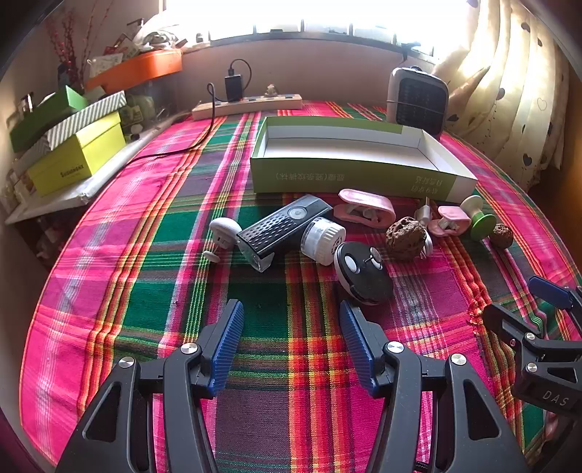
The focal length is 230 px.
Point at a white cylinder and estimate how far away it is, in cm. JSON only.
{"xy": [324, 238], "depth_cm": 13.1}
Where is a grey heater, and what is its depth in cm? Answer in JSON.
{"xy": [417, 98], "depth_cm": 28.3}
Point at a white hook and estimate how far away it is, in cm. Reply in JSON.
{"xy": [224, 231], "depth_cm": 14.2}
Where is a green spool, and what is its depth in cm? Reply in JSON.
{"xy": [480, 218], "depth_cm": 14.7}
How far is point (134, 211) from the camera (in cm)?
19.5
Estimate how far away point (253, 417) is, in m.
0.09
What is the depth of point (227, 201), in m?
0.20
